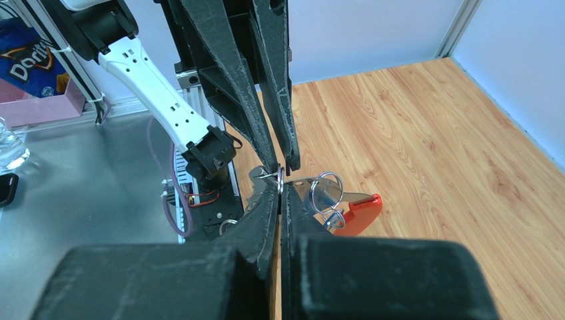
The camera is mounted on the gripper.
If I'm looking through this camera, how far away is the spot at (x=173, y=171) (inches)? Round it. Don't use digits.
Answer: twenty-four inches
Depth order question: does the spot at (x=185, y=110) come after the spot at (x=421, y=222) going away from the camera? Return a boolean.
Answer: false
At what distance from the camera does the spot at (x=396, y=37) appear (inches)? Round it. Don't use digits.
Answer: thirty-two inches
camera to the spot at (x=211, y=219) distance pls
[inches] Round it. Don't use digits.
Answer: twenty-two inches
Depth of the spot at (x=505, y=176) from the viewer (inches)? Round it. Don't use digits.
Answer: twenty-five inches
Estimate the true distance between the spot at (x=173, y=171) and the spot at (x=396, y=37). [inches] Round it. Don't use digits.
Answer: twenty-eight inches
Distance of the spot at (x=456, y=212) from the lens (inches)? Round it. Don't use digits.
Answer: twenty-three inches
